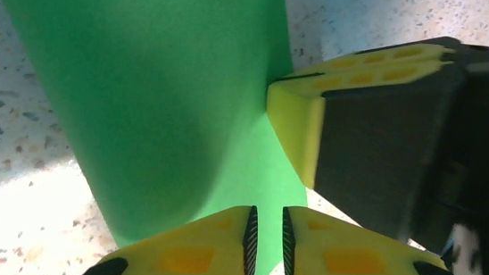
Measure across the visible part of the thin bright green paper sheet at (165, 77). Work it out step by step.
Actual size ≈ 8.6 cm
Endpoints: (46, 90), (290, 64)
Size in pixels = √((290 - 46)² + (90 - 64)²) = 245 px
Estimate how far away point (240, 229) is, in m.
0.075
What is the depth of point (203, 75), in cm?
11.5
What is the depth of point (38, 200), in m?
0.100
